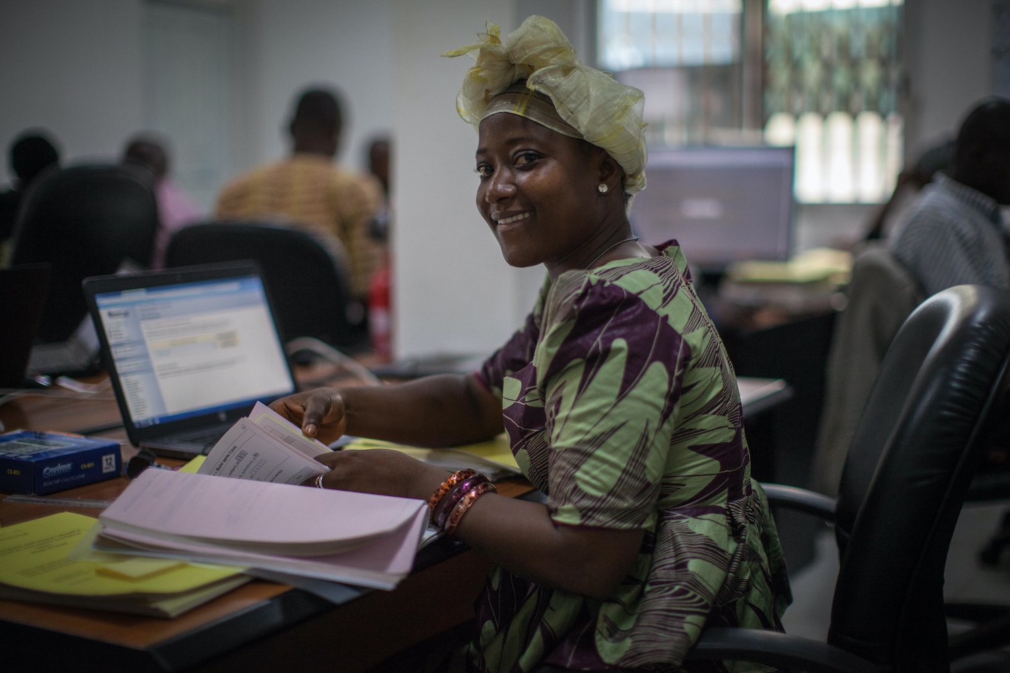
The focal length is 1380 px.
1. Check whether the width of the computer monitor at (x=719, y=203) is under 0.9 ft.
No.
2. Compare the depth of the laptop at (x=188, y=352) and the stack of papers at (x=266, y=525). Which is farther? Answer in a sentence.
Of the laptop at (x=188, y=352) and the stack of papers at (x=266, y=525), the one with the larger depth is the laptop.
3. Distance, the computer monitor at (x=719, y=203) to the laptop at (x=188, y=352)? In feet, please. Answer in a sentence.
The straight-line distance between the computer monitor at (x=719, y=203) and the laptop at (x=188, y=352) is 6.6 ft.
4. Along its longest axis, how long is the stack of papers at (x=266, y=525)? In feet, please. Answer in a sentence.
Along its longest axis, the stack of papers at (x=266, y=525) measures 1.0 ft.
